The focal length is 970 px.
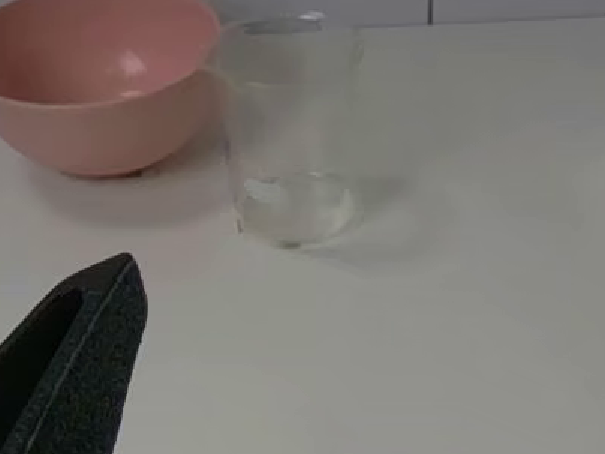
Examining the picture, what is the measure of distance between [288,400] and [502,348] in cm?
11.0

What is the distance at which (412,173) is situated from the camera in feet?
1.941

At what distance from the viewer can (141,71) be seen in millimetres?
651

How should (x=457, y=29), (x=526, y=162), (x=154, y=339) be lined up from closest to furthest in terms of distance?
(x=154, y=339) < (x=526, y=162) < (x=457, y=29)

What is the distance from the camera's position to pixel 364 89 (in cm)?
66.1

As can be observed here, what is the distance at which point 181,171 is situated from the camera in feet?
2.001

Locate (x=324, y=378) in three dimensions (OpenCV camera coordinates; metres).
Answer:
(0.012, 0.074, 0.471)

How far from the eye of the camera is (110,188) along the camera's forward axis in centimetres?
60.4

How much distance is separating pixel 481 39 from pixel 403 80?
7.9cm

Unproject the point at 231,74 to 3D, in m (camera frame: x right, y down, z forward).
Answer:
(-0.034, -0.078, 0.521)

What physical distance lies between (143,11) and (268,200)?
18.4 cm

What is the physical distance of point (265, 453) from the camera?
43.8cm

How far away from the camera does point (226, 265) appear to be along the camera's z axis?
539 mm

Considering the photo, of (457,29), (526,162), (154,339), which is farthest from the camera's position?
(457,29)

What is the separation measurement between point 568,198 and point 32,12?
1.129 ft

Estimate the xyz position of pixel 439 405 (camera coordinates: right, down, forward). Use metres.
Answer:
(0.066, 0.084, 0.450)

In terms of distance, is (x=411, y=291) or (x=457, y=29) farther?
(x=457, y=29)

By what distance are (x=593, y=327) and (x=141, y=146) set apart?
27.4cm

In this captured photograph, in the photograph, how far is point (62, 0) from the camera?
0.641m

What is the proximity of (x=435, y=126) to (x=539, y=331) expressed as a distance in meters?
0.188

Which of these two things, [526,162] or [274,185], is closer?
[274,185]

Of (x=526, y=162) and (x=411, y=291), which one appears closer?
(x=411, y=291)

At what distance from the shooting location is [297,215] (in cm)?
53.8
